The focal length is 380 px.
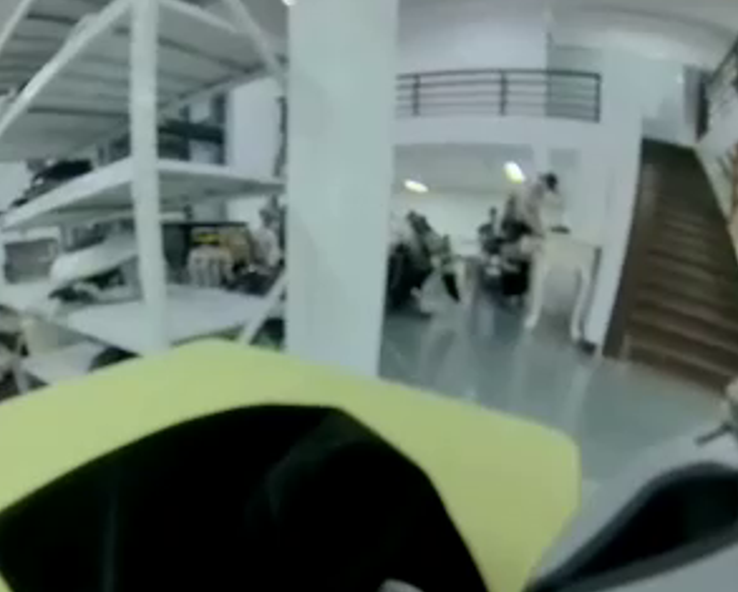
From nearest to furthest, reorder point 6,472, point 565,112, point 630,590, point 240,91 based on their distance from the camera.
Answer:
1. point 630,590
2. point 6,472
3. point 565,112
4. point 240,91

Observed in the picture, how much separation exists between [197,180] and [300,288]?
1.398ft

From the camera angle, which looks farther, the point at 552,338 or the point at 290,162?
the point at 552,338

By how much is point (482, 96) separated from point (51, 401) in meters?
7.522

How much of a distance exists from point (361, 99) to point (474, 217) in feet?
19.947

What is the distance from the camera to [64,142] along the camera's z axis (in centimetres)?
168.4

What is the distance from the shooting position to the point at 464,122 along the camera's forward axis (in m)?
6.759

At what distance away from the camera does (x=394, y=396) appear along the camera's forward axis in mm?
475

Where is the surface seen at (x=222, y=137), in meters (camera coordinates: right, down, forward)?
(-2.751, -3.289, 7.417)

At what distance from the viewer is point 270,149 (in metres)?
7.469

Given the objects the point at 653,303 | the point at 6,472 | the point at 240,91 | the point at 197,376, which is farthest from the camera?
the point at 240,91

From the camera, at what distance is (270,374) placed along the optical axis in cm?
52.2

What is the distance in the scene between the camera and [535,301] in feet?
10.285

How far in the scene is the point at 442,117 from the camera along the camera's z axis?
22.673 feet

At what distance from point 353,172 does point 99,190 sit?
66.9 centimetres

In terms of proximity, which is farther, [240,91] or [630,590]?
[240,91]

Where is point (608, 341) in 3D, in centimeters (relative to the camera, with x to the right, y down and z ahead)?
(162.3, 21.7, 244.7)

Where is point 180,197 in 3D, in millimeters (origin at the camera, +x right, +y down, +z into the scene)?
(-727, -427, 1452)

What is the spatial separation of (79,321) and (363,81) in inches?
44.32

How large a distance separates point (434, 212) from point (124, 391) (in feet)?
23.152

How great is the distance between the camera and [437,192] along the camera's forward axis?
23.306ft

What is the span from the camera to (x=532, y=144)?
20.741 ft

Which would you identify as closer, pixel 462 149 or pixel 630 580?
pixel 630 580
